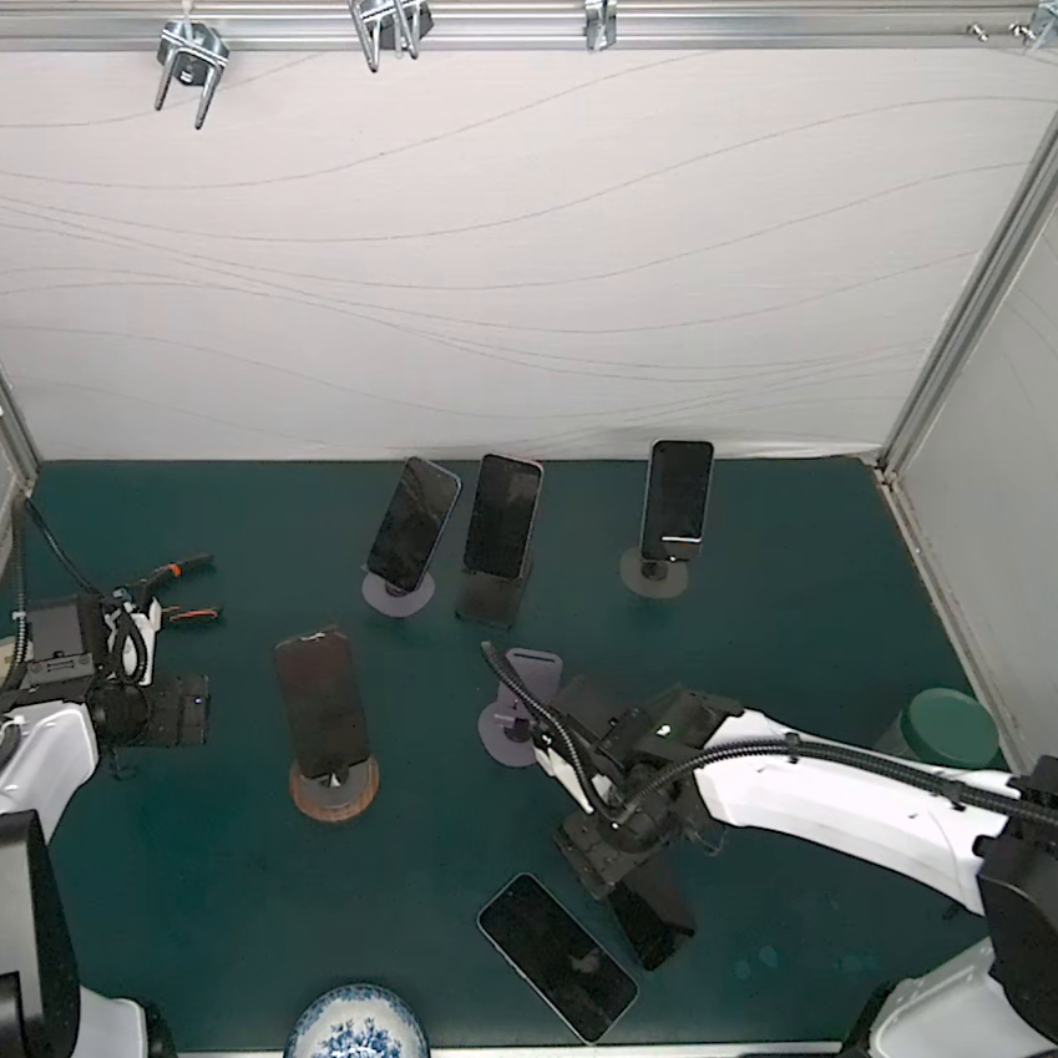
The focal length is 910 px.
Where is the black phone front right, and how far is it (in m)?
(520, 916), 0.849 m
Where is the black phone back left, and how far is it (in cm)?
(423, 505), 101.1 cm
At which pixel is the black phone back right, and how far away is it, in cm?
(674, 460), 103.4 cm
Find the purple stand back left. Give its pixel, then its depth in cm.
(386, 598), 110.6 cm
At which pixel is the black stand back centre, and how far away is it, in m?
(482, 597), 1.106 m
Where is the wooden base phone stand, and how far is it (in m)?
(343, 796), 0.930 m
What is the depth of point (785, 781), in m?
0.556
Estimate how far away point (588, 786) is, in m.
0.681
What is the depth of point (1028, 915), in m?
0.434
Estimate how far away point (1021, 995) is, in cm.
47.6
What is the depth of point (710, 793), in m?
0.588
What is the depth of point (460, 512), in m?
1.010
